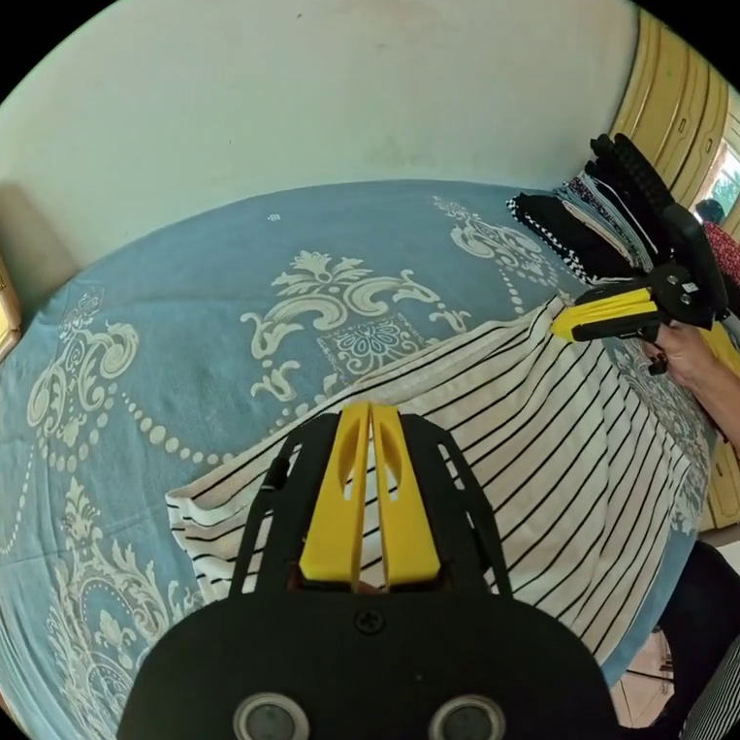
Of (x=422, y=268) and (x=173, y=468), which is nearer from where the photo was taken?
(x=173, y=468)

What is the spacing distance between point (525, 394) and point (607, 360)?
0.874 feet

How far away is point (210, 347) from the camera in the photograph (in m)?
0.349

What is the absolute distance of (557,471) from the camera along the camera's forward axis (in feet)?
0.914

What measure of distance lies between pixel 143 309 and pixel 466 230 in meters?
0.723

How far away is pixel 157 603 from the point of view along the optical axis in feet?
0.527

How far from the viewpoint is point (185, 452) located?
265 mm

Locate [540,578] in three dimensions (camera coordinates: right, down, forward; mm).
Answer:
(191, 218, 203)

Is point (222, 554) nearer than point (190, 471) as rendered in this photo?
Yes

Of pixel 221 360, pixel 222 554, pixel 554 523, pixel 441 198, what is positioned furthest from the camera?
pixel 441 198

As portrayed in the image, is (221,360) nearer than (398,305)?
Yes

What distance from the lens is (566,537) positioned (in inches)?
9.07

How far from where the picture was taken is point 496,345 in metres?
0.380

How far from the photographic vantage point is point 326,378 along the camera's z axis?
1.115 feet

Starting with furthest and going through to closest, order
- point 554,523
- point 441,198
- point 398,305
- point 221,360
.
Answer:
point 441,198
point 398,305
point 221,360
point 554,523

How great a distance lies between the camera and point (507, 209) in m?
0.802

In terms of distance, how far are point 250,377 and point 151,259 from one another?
1.437 ft

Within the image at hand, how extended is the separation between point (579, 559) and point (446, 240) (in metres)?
0.637

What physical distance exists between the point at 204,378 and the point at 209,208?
0.550 metres

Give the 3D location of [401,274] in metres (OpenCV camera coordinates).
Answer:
(0.055, -0.171, 0.477)

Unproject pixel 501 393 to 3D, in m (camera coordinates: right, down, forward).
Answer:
(0.176, 0.026, 0.338)

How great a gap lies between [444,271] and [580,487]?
0.431 m

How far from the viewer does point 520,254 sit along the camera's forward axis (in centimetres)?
60.9
